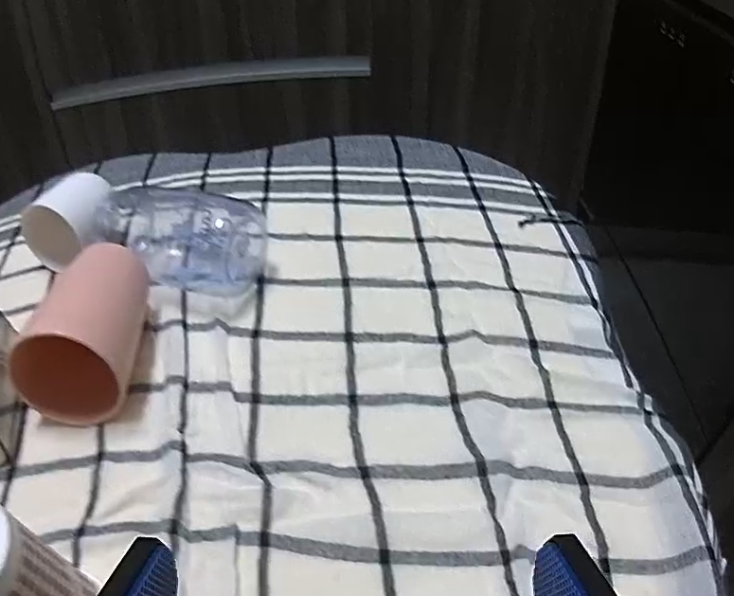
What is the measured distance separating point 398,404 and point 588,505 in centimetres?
12.2

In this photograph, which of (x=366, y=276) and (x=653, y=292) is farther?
(x=653, y=292)

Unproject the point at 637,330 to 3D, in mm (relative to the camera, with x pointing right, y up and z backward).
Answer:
(429, -39, -855)

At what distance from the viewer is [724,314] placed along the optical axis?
610 mm

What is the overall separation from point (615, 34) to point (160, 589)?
3.313ft

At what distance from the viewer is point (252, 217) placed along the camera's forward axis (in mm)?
379

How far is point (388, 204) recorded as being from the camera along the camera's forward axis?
19.33 inches

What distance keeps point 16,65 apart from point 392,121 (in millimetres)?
712

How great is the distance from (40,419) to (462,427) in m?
0.260

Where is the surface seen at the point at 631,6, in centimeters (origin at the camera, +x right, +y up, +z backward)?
(41.1, 47.7, -77.4)

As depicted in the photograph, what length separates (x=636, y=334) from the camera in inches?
33.90

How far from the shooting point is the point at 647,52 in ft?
2.456

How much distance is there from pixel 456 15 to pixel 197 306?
740mm

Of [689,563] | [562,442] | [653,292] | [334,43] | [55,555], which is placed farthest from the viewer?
[334,43]

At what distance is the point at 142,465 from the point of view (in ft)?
0.972

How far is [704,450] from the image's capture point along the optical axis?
2.082ft

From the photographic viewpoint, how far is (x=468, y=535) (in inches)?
10.46

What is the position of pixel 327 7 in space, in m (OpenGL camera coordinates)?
(-0.062, 0.487, -0.883)

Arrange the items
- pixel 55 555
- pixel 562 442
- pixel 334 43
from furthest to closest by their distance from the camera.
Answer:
pixel 334 43
pixel 562 442
pixel 55 555

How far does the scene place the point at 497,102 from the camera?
3.266 feet

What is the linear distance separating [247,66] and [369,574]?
0.903m

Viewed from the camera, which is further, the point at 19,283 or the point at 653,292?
the point at 653,292
